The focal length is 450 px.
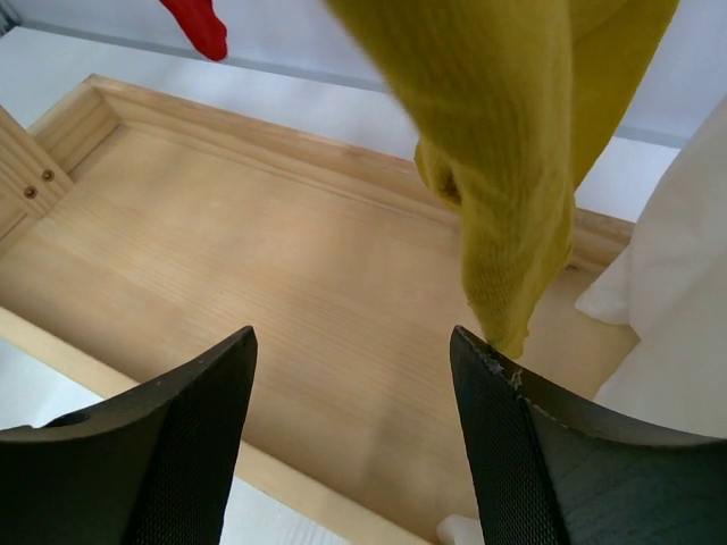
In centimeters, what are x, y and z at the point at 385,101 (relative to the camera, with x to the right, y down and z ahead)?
(2.2, -17.5, 44.5)

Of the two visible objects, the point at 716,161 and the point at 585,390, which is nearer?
the point at 716,161

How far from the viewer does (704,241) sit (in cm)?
18.4

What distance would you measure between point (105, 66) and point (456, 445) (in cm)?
57.1

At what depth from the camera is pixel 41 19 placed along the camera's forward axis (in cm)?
61.3

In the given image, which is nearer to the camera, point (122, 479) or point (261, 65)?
point (122, 479)

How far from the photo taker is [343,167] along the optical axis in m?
0.351

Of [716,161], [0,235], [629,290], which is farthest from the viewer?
[0,235]

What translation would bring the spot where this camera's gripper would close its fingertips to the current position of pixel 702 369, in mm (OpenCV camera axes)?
(142, 18, 31)

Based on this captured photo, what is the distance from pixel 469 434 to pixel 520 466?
39mm

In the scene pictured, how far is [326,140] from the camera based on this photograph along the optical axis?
1.138 feet

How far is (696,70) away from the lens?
0.355 metres

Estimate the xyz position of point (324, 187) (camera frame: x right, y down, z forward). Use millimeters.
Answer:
(-33, -75, 381)

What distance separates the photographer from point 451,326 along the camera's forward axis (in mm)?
308

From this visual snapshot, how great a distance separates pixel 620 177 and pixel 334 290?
10.04 inches

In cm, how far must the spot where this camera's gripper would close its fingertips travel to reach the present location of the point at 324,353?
16.4

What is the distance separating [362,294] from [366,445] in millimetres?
106

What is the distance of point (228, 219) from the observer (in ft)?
1.240

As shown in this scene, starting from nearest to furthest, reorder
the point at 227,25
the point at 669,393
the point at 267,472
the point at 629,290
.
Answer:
the point at 669,393 < the point at 267,472 < the point at 629,290 < the point at 227,25

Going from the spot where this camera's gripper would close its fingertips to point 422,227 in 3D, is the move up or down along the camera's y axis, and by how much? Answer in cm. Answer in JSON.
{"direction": "up", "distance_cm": 5.8}

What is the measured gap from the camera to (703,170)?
0.180m

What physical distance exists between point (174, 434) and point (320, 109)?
0.416 metres

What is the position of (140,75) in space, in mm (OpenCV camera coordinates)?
(-259, -233, 510)

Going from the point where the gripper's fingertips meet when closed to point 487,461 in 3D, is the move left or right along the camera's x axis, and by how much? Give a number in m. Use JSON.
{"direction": "right", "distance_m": 0.034}

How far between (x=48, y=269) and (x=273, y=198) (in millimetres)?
198

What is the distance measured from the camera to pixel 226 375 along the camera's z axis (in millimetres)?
113
